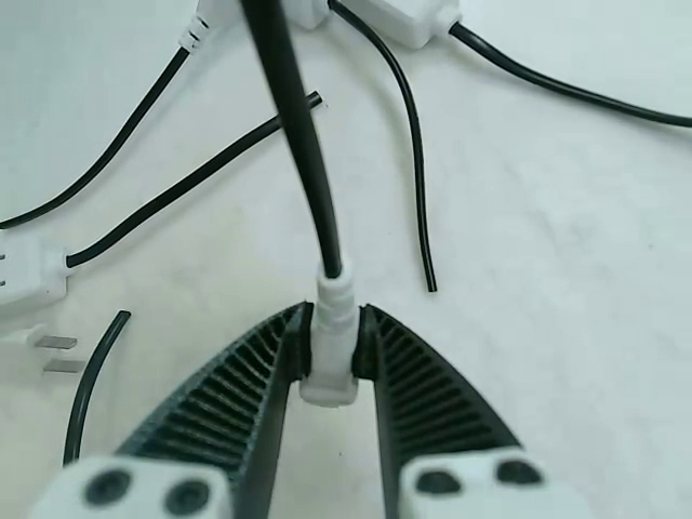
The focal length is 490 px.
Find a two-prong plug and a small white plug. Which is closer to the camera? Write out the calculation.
Two-prong plug: at (15, 355), depth ≈ 19.7 cm
Small white plug: at (329, 357), depth ≈ 12.7 cm
Compare the depths: 12.7 < 19.7
Closer to the camera: small white plug
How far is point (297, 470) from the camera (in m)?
0.177
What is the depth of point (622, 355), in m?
0.160
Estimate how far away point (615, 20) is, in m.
0.186
